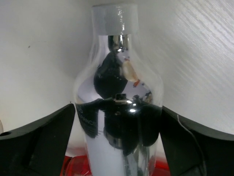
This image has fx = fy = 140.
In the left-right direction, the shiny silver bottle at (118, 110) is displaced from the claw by 0.003 m right.
